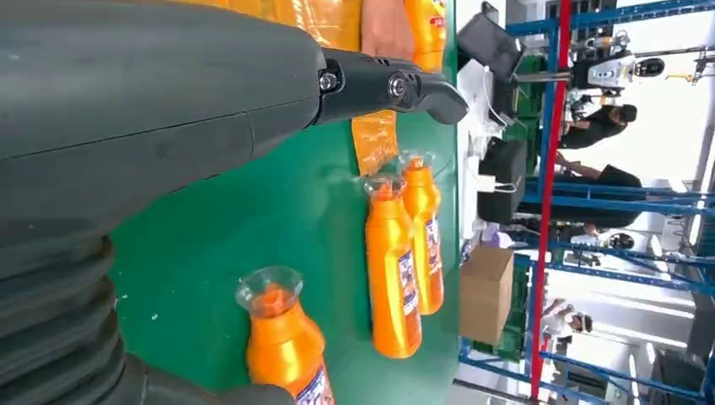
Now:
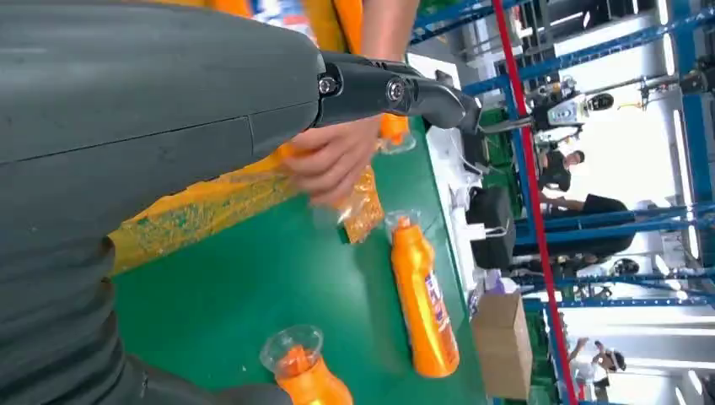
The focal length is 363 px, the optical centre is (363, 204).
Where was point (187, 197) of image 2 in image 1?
hidden
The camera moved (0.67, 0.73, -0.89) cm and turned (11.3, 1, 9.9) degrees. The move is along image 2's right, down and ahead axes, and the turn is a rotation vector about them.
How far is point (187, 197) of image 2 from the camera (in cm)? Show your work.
Same point in image 1: hidden, so can't triangulate
Estimated depth ≈ 33.0 cm
